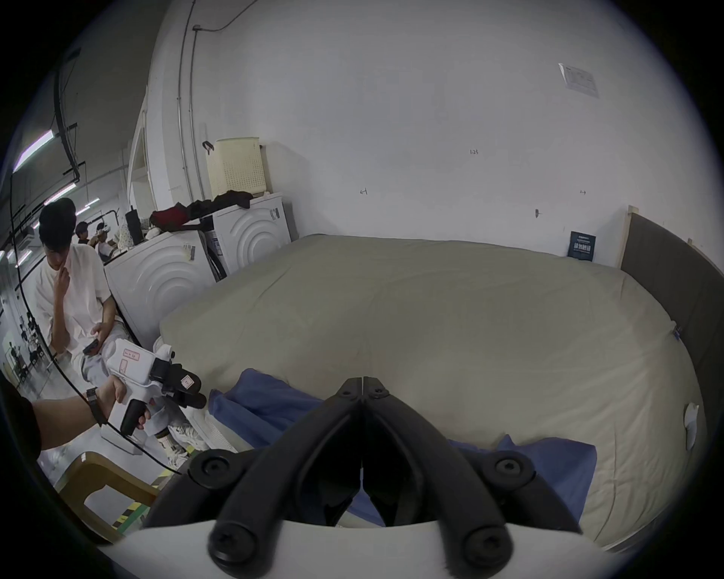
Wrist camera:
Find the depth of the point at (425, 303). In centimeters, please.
about 56.8 cm
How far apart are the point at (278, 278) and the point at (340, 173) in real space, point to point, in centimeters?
about 80.2 cm
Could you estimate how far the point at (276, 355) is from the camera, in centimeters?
about 46.3 cm
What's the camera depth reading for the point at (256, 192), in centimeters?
about 135.2 cm
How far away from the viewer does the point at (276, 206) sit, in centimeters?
about 132.9 cm
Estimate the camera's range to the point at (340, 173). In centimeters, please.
about 120.6 cm
